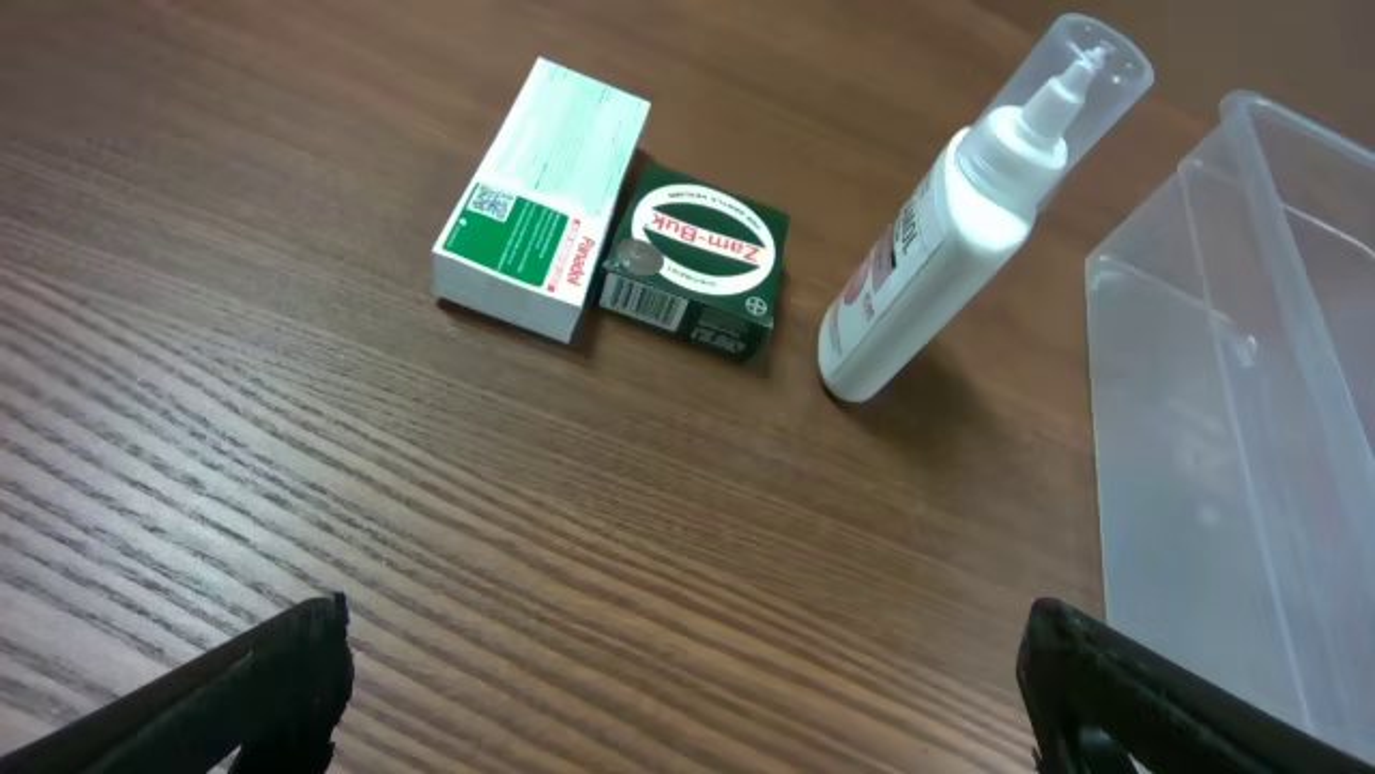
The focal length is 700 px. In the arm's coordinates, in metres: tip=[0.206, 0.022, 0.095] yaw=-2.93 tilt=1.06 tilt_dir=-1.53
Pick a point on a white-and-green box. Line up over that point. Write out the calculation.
White-and-green box: pixel (523, 237)
Spot straight below the gripper: (559, 734)
Offset right in the picture ~ -0.033 m
Offset up in the picture ~ 0.147 m
Picture right, in the arm's axes = (cos(yaw), sin(yaw)) = (cos(-2.93), sin(-2.93)) = (-0.978, -0.210)
Picture up, in the arm's axes = (-sin(yaw), cos(yaw)) = (0.210, -0.978)
Move = offset right * picture right + offset up * picture up = -0.033 * (-0.978, -0.210) + 0.147 * (0.210, -0.978) = (0.063, -0.137) m
New position = tip + move = (0.206, 0.022) + (0.063, -0.137) = (0.269, -0.115) m
Distance to move = sqrt(0.063**2 + (-0.137)**2) = 0.151 m
Lined up already (within 0.02 m)? 0.151 >= 0.02, so no
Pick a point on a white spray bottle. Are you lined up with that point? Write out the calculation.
White spray bottle: pixel (967, 218)
Spot straight below the gripper: (559, 734)
Offset right in the picture ~ 0.089 m
Offset up in the picture ~ 0.127 m
Picture right, in the arm's axes = (cos(yaw), sin(yaw)) = (cos(-2.93), sin(-2.93)) = (-0.978, -0.210)
Picture up, in the arm's axes = (-sin(yaw), cos(yaw)) = (0.210, -0.978)
Move = offset right * picture right + offset up * picture up = 0.089 * (-0.978, -0.210) + 0.127 * (0.210, -0.978) = (-0.060, -0.143) m
New position = tip + move = (0.206, 0.022) + (-0.060, -0.143) = (0.146, -0.121) m
Distance to move = sqrt((-0.060)**2 + (-0.143)**2) = 0.155 m
Lined up (within 0.02 m)? 0.155 >= 0.02, so no
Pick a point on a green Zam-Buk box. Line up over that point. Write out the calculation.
Green Zam-Buk box: pixel (695, 259)
Spot straight below the gripper: (559, 734)
Offset right in the picture ~ 0.029 m
Offset up in the picture ~ 0.157 m
Picture right, in the arm's axes = (cos(yaw), sin(yaw)) = (cos(-2.93), sin(-2.93)) = (-0.978, -0.210)
Picture up, in the arm's axes = (-sin(yaw), cos(yaw)) = (0.210, -0.978)
Move = offset right * picture right + offset up * picture up = 0.029 * (-0.978, -0.210) + 0.157 * (0.210, -0.978) = (0.005, -0.160) m
New position = tip + move = (0.206, 0.022) + (0.005, -0.160) = (0.211, -0.138) m
Distance to move = sqrt(0.005**2 + (-0.160)**2) = 0.160 m
Lined up already (within 0.02 m)? 0.160 >= 0.02, so no
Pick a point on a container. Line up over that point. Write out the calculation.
Container: pixel (1234, 267)
Spot straight below the gripper: (559, 734)
Offset right in the picture ~ 0.222 m
Offset up in the picture ~ 0.158 m
Picture right, in the arm's axes = (cos(yaw), sin(yaw)) = (cos(-2.93), sin(-2.93)) = (-0.978, -0.210)
Picture up, in the arm's axes = (-sin(yaw), cos(yaw)) = (0.210, -0.978)
Move = offset right * picture right + offset up * picture up = 0.222 * (-0.978, -0.210) + 0.158 * (0.210, -0.978) = (-0.184, -0.201) m
New position = tip + move = (0.206, 0.022) + (-0.184, -0.201) = (0.022, -0.179) m
Distance to move = sqrt((-0.184)**2 + (-0.201)**2) = 0.273 m
Lined up already (within 0.02 m)? 0.273 >= 0.02, so no
